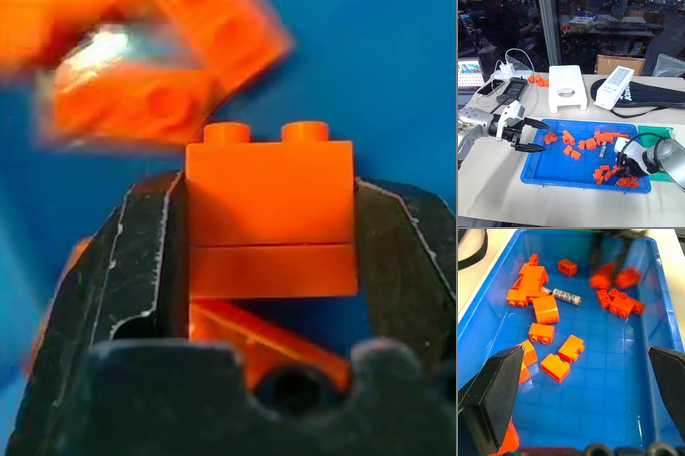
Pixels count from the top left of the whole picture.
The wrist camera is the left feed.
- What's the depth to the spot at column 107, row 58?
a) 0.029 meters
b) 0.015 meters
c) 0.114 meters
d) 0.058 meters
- c
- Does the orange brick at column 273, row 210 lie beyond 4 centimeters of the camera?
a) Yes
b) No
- a
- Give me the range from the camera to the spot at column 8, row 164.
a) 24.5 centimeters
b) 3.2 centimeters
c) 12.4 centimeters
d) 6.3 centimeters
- c
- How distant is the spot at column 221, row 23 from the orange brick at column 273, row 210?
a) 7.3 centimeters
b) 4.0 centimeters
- b
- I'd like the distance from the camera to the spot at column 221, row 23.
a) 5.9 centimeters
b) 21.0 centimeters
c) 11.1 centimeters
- c
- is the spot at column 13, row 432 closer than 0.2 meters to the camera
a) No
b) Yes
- b
